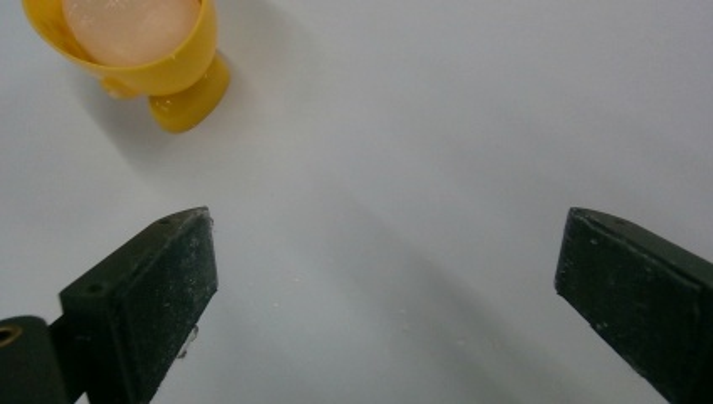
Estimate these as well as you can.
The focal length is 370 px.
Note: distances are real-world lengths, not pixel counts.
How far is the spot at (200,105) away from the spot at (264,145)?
That's roughly 4.2 centimetres.
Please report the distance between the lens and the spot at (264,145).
18.2 centimetres.
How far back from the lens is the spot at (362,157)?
Roughly 17.1 centimetres from the viewpoint.
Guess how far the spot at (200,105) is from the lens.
The spot at (200,105) sits about 18.8 centimetres away.
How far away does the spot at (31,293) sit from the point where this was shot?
Approximately 16.7 centimetres.
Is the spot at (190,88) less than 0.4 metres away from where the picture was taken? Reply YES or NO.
YES
